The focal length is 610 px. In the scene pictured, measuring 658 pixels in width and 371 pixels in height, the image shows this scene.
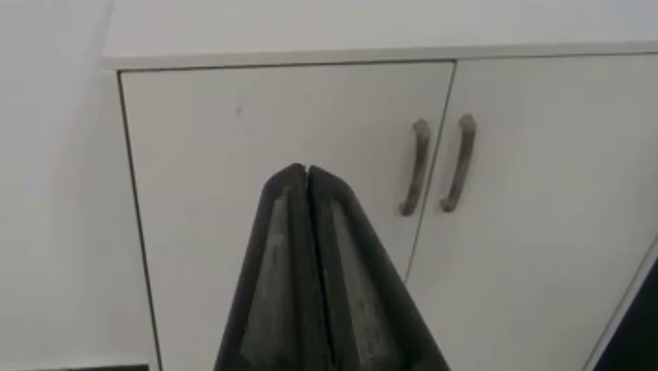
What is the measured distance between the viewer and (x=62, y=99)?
581 millimetres

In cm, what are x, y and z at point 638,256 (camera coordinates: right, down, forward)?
(25.9, 6.1, 53.8)

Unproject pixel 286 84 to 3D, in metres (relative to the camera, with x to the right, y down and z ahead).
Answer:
(-0.028, -0.063, 0.378)

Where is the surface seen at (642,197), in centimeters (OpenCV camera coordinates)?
(24.1, 1.0, 49.7)

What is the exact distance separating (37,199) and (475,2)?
1.618 ft

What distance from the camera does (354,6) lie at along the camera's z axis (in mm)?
431

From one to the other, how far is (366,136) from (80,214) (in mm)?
407

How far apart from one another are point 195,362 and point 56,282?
305 mm

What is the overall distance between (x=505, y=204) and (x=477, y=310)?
0.119 meters

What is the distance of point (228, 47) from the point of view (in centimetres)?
36.4

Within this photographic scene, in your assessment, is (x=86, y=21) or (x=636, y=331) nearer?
(x=86, y=21)

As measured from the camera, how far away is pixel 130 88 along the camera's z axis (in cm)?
35.4

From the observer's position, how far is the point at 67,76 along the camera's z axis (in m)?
0.569

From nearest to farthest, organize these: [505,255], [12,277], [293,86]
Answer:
[293,86] → [505,255] → [12,277]

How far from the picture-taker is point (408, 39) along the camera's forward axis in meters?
0.390

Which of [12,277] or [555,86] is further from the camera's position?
[12,277]

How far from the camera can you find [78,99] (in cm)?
58.5

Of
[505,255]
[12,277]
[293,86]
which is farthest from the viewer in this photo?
[12,277]

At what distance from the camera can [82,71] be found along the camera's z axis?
0.570m

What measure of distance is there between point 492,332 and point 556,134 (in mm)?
211

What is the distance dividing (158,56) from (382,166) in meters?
0.172

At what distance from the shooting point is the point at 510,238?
49.7cm

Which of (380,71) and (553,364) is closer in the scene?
(380,71)
